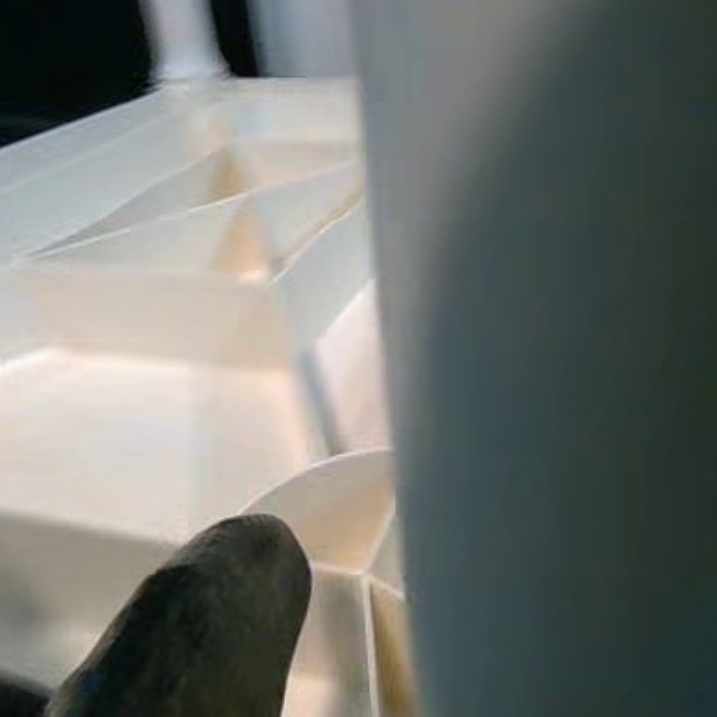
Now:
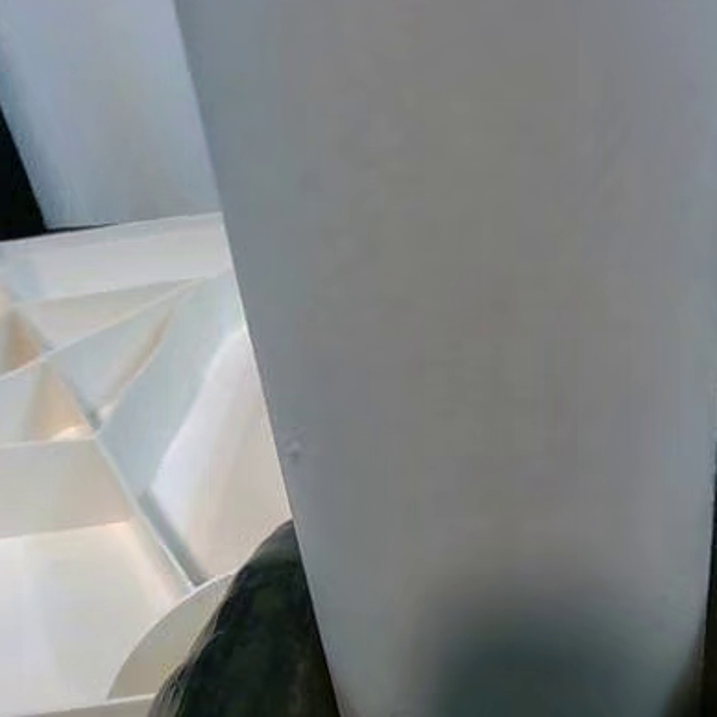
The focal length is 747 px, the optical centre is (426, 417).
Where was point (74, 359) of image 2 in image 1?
[275, 204]
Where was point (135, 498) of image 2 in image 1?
[298, 353]
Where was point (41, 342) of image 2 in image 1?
[246, 180]
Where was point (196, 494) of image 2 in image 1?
[356, 365]
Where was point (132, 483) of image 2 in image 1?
[298, 338]
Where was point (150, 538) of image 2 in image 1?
[303, 397]
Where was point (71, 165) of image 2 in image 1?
[315, 8]
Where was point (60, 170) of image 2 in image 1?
[303, 12]
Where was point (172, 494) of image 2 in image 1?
[334, 359]
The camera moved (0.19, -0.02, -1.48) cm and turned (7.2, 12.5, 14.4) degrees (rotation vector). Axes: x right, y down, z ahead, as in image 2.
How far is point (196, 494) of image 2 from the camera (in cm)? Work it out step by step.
In image 1: (356, 365)
Lens distortion: small
Without the rotation = (356, 365) rotated by (-7.2, -12.5, -14.4) degrees = (187, 499)
Disparity in x = 187 − 196 = -9 px, too small to triangulate
Estimated depth ≈ 26.1 cm
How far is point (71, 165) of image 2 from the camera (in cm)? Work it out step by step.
In image 1: (315, 8)
Lens distortion: small
Without the rotation = (315, 8) rotated by (-7.2, -12.5, -14.4) degrees = (62, 159)
Disparity in x = 62 − 71 = -9 px, too small to triangulate
Estimated depth ≈ 51.8 cm
